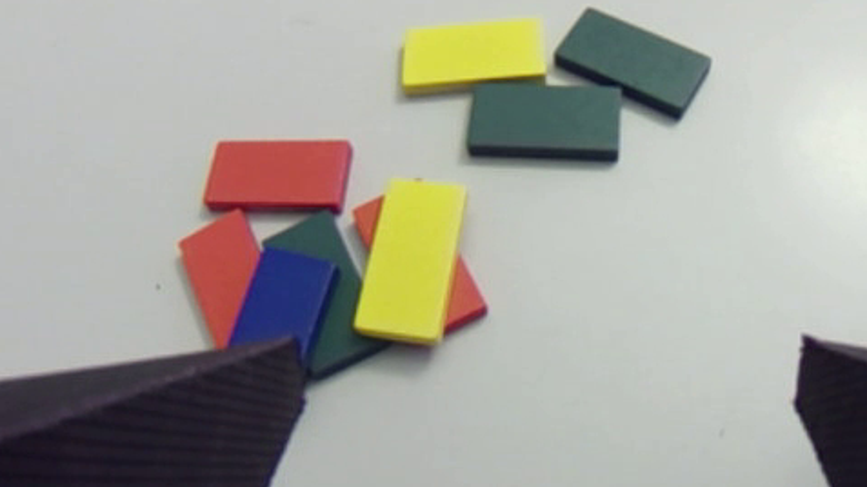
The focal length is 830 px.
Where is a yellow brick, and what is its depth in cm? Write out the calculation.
Pixel: (471, 55)
Edges: (401, 63), (542, 46)
Span in pixels = sqrt((542 - 401)^2 + (63 - 46)^2) = 142 px
True span ≈ 4.2 cm
Depth = focal length * true span / span in pixels = 830 * 4.2 / 142 = 24.5 cm
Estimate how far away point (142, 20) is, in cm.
26.8
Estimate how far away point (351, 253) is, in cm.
21.5
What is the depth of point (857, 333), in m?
0.197
